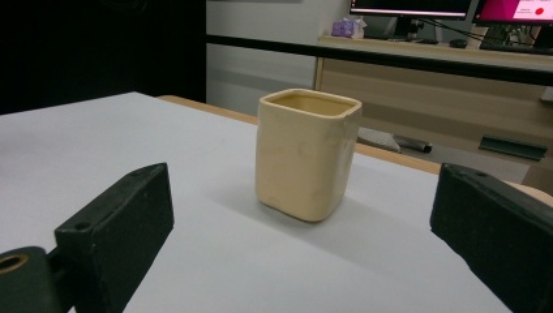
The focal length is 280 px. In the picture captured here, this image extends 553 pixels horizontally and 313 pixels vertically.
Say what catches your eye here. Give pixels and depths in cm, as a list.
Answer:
- cup (307,155): 23.6 cm

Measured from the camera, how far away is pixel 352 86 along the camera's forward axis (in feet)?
4.692

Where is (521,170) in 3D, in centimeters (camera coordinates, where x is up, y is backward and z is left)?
(-8.2, -164.4, -143.2)

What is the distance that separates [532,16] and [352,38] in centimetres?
77.3

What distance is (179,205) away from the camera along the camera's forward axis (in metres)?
0.283

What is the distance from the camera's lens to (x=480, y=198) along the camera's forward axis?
2.94 inches

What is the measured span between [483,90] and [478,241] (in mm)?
1360

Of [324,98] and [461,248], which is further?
[324,98]

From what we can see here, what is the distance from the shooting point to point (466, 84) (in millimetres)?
1164

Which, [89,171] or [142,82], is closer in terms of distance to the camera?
[89,171]

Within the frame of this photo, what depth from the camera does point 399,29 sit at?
1665mm

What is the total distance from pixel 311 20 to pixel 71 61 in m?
1.058

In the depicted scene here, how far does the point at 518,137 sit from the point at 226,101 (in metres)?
1.535

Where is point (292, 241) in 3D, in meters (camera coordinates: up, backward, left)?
(-0.074, -0.245, -0.015)

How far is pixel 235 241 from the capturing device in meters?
0.241

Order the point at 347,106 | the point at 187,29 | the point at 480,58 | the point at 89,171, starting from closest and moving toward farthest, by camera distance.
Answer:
the point at 347,106 < the point at 89,171 < the point at 480,58 < the point at 187,29

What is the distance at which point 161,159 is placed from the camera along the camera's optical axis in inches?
14.57

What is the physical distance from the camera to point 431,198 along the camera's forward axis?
324 mm
